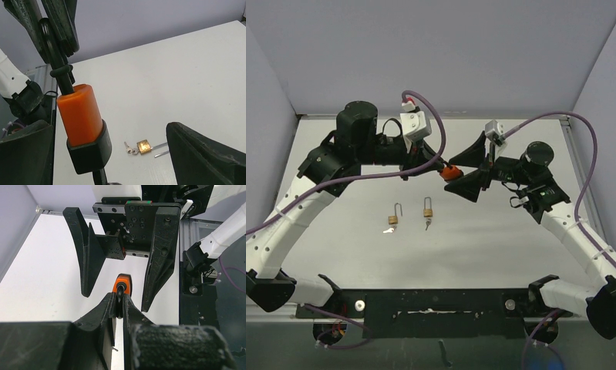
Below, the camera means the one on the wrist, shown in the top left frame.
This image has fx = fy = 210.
Question: depth check: pixel x=111, y=119 vs the orange lock at x=80, y=112, which is farther
Options: pixel x=111, y=119 | the orange lock at x=80, y=112
Answer: pixel x=111, y=119

Question: I want to know how far pixel x=143, y=88 is from the camera.
Options: 31 cm | 22 cm | 45 cm | 64 cm
Answer: 64 cm

Question: What's the range from the camera to pixel x=14, y=32?
Options: 71 cm | 33 cm | 15 cm
Answer: 71 cm

Question: how far is it the orange lock at x=80, y=112 to pixel x=113, y=111
Options: 35 cm | 50 cm | 70 cm | 100 cm
Answer: 50 cm

Question: Estimate the distance between the camera and pixel x=129, y=119.
Options: 89 cm | 217 cm | 57 cm | 139 cm
Answer: 57 cm

Question: Can you tell if pixel x=126, y=4 is more than 60 cm away from the camera?
Options: No | Yes
Answer: Yes

Question: How far is pixel x=113, y=111 from where the picture was taken?
Options: 129 cm | 59 cm
Answer: 59 cm

